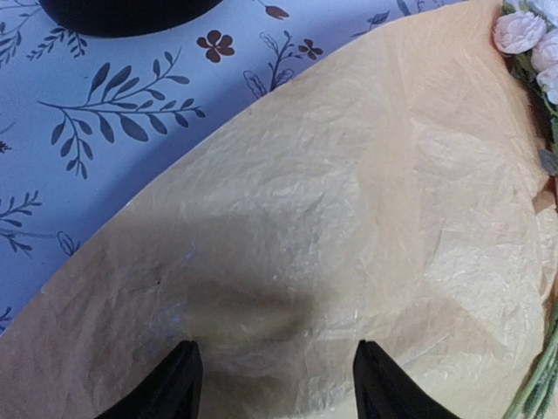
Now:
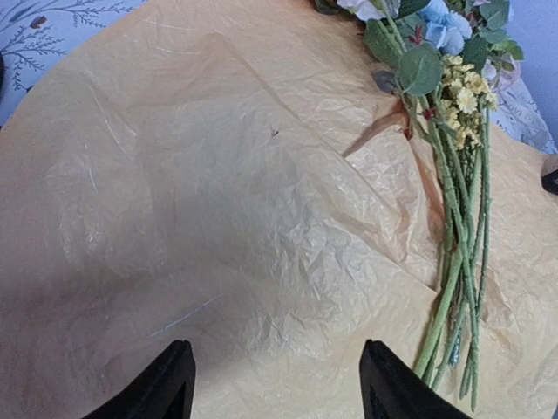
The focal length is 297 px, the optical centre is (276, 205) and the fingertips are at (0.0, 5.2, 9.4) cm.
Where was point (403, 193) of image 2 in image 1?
[546, 264]
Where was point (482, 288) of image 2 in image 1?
out of view
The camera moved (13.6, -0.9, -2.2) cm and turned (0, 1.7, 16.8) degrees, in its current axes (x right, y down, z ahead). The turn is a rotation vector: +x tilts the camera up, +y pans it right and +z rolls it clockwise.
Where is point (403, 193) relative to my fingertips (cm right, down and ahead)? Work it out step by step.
Match in image 1: (546, 264)
Lens distortion: too large to triangulate
Depth ≈ 20.4 cm
Right of the camera ≈ 9.3 cm
Down from the camera ≈ -0.9 cm
Offset = (right, down, depth) - fingertips = (9.3, -0.9, 20.4) - (0.0, 5.2, 9.4) = (9.3, -6.1, 11.0) cm
Would the fingertips close on that exact spot? no
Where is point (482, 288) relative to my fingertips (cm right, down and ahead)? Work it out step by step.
Match in image 1: out of view, so can't triangulate
Depth ≈ 19.3 cm
Right of the camera ≈ 16.5 cm
Down from the camera ≈ 6.6 cm
Offset = (right, down, depth) - fingertips = (16.5, 6.6, 19.3) - (0.0, 5.2, 9.4) = (16.5, 1.4, 9.9) cm
Would the fingertips close on that exact spot? no
